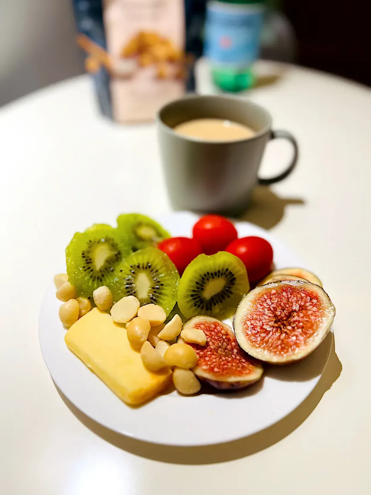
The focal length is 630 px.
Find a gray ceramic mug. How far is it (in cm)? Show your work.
Pixel: (215, 159)
Edges: (164, 169), (292, 136)
Size in the image = √((292 - 164)² + (169 - 136)²) = 132 px
Real size ≈ 9.6 cm
Distance = focal length × real size / size in the image = 630 × 9.6 / 132 = 45.8 cm
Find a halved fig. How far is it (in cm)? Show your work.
Pixel: (283, 321)
Edges: (235, 335), (333, 306)
Size in the image = √((333 - 235)² + (335 - 306)²) = 102 px
Real size ≈ 6.0 cm
Distance = focal length × real size / size in the image = 630 × 6.0 / 102 = 37.1 cm
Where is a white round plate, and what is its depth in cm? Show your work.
Pixel: (175, 406)
Edges: (52, 376), (317, 380)
Size in the image = √((317 - 52)² + (380 - 376)²) = 265 px
Real size ≈ 13.9 cm
Distance = focal length × real size / size in the image = 630 × 13.9 / 265 = 33.0 cm
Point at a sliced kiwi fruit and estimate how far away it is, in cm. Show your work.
Pixel: (94, 258)
Edges: (77, 294), (111, 226)
Size in the image = √((111 - 77)² + (294 - 226)²) = 76 px
Real size ≈ 4.8 cm
Distance = focal length × real size / size in the image = 630 × 4.8 / 76 = 39.8 cm
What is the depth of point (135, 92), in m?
0.584
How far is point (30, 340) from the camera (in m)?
0.384
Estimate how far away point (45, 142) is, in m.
0.586
